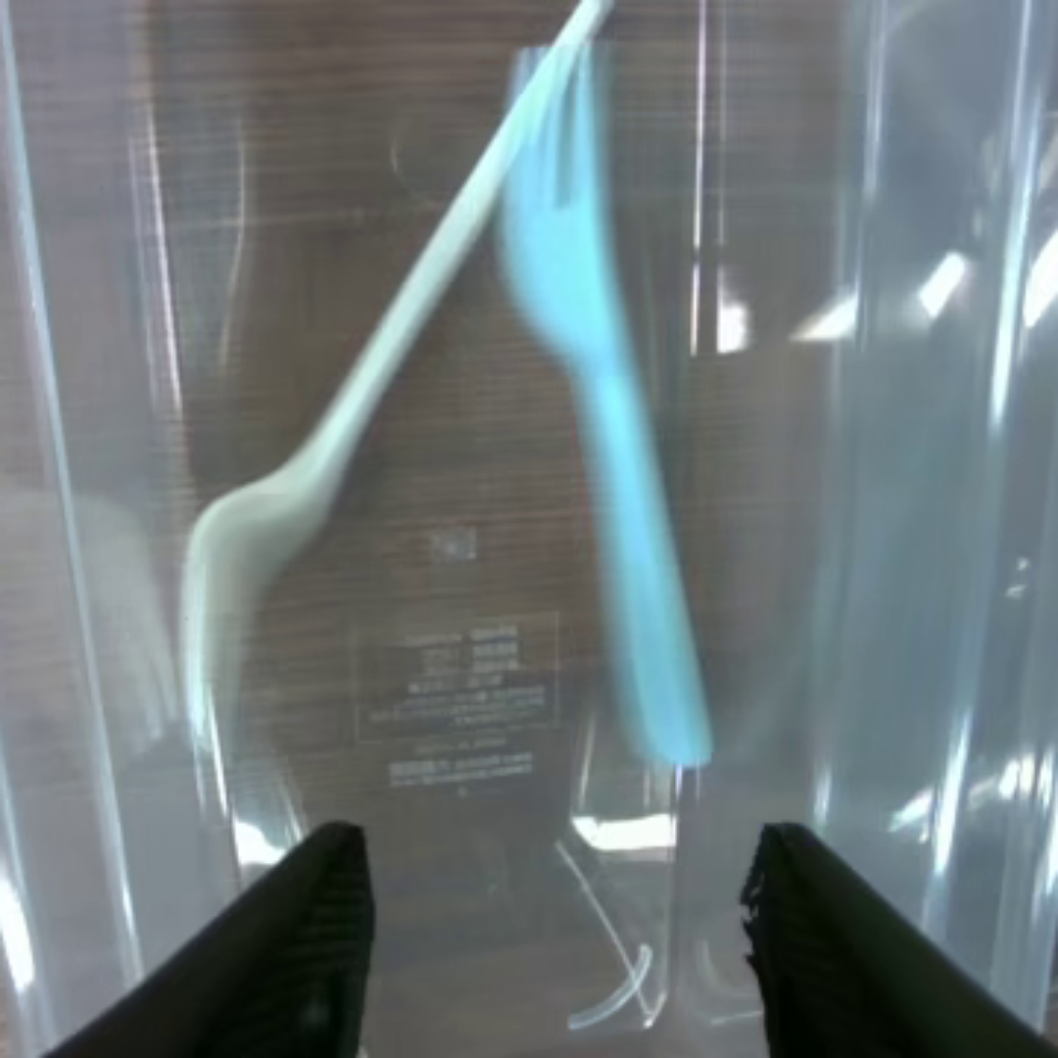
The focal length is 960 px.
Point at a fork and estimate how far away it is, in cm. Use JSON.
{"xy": [553, 221], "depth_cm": 20.3}
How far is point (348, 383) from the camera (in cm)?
20.4
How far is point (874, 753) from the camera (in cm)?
25.8
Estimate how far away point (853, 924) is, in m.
0.07
